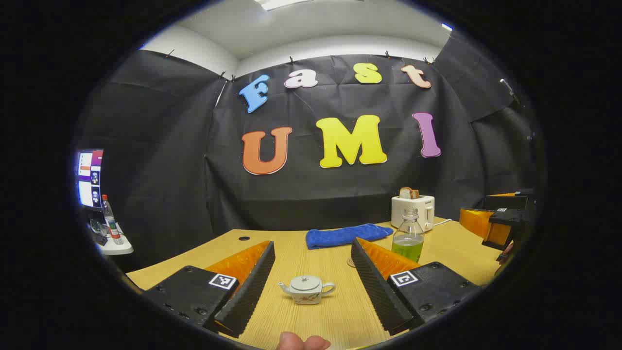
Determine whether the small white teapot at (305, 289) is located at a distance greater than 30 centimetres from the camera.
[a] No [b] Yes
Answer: a
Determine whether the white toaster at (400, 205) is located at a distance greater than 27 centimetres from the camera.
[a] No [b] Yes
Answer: b
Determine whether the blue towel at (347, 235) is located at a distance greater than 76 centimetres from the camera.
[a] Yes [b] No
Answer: b
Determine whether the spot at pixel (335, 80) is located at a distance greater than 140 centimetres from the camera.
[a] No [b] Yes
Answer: a
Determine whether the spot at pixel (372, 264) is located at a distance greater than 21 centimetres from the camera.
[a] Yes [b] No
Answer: b
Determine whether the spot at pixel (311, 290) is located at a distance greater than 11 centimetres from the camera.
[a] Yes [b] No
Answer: a
